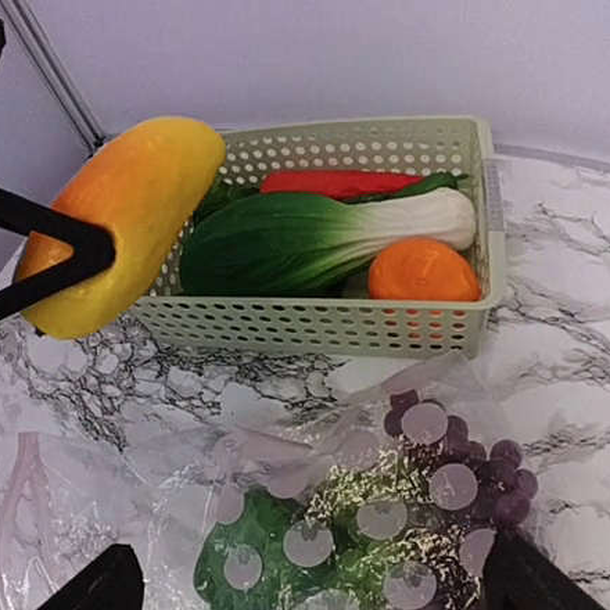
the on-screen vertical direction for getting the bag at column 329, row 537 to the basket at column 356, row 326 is up
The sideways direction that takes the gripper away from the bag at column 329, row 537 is left.
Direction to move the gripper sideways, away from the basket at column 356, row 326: left.
